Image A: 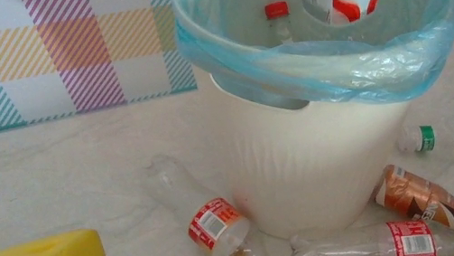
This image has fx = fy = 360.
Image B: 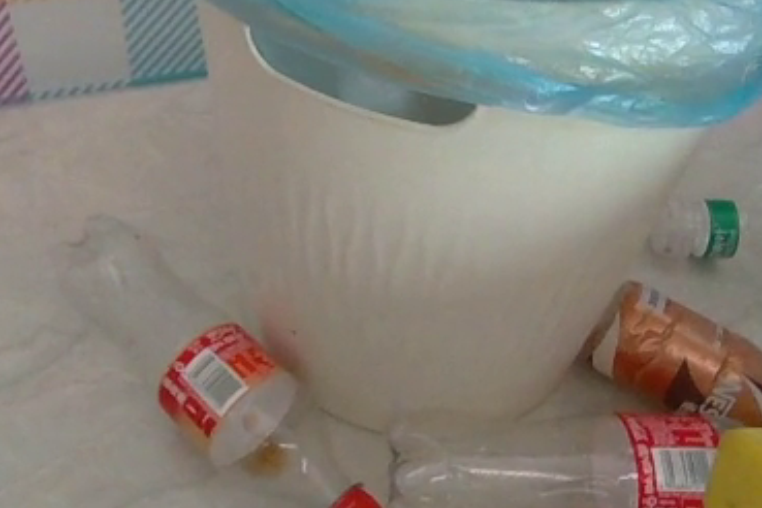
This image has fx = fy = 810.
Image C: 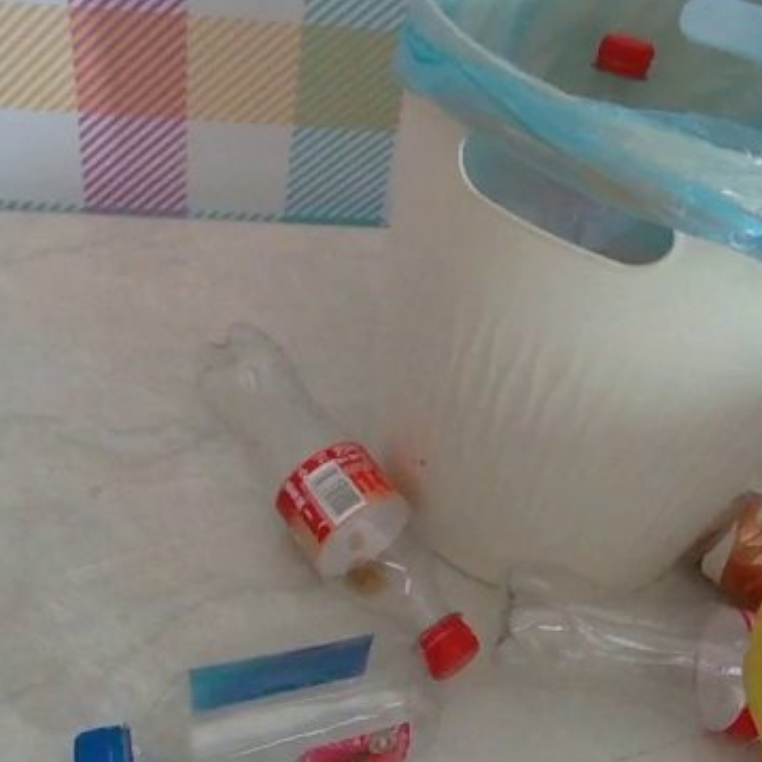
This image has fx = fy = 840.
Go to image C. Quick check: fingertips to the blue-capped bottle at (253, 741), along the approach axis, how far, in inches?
7.1in

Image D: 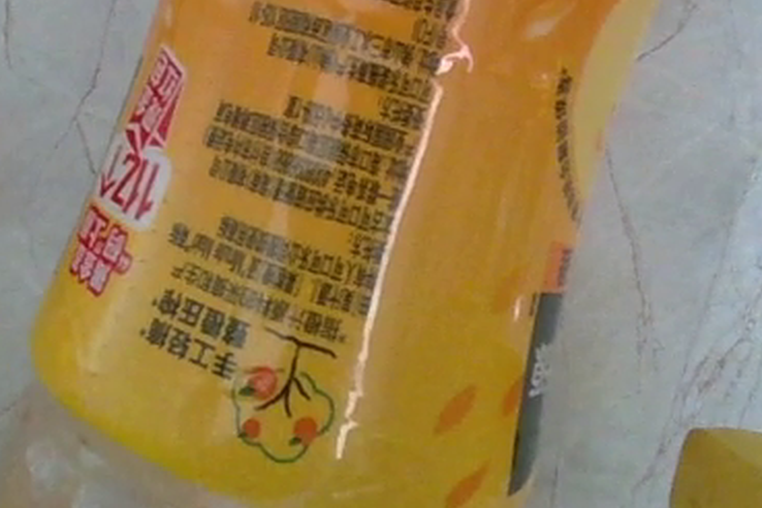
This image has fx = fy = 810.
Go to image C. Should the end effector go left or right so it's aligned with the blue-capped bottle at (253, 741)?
left

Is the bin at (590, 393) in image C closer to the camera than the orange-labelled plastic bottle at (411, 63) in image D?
no

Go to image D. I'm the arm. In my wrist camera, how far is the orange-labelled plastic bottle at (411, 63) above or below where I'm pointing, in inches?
1.9in up

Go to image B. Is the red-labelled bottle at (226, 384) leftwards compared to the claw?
yes

